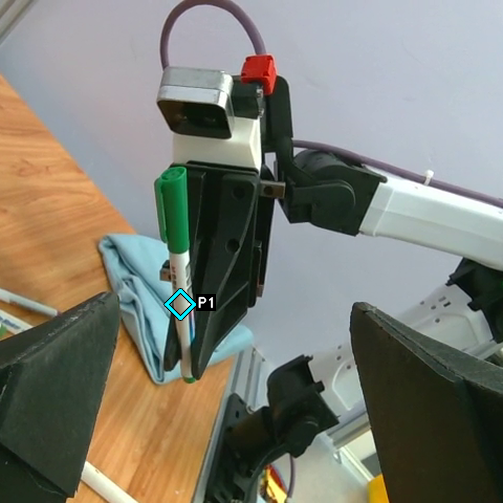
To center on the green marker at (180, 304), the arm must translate left.
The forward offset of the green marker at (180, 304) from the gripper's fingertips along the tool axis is 3.8 cm.
